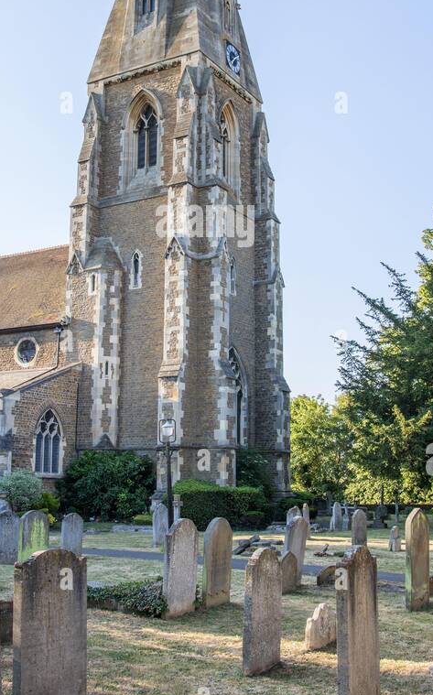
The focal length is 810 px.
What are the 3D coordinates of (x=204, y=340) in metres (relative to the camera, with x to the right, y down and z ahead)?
(-0.41, -0.28, 28.02)

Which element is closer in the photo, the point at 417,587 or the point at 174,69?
the point at 417,587

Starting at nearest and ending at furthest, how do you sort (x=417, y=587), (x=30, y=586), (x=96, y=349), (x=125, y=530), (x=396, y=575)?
(x=30, y=586) < (x=417, y=587) < (x=396, y=575) < (x=125, y=530) < (x=96, y=349)

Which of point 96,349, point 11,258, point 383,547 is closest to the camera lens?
point 383,547

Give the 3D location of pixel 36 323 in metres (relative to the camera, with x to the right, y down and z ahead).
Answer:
(-6.81, -0.93, 30.74)

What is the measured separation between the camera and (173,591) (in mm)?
10477

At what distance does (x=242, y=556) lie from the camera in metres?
17.8

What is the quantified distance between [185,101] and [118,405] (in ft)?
36.8

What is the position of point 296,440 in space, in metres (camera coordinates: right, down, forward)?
(5.51, 6.37, 57.52)

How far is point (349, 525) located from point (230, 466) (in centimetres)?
463

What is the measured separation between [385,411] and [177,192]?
10585 millimetres

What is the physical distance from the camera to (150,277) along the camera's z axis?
2919 cm

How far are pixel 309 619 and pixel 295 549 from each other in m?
5.50

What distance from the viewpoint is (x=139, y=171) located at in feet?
101

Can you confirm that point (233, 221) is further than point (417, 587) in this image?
Yes

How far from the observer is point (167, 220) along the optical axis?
28759 mm

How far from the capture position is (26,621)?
592 centimetres

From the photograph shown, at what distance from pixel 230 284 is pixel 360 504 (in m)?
13.5

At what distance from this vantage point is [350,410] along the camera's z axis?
97.6 ft

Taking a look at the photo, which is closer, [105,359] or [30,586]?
[30,586]

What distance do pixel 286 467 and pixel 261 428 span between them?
1.71 metres

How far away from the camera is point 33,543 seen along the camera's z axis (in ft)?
39.2

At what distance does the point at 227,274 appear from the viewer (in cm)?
2853
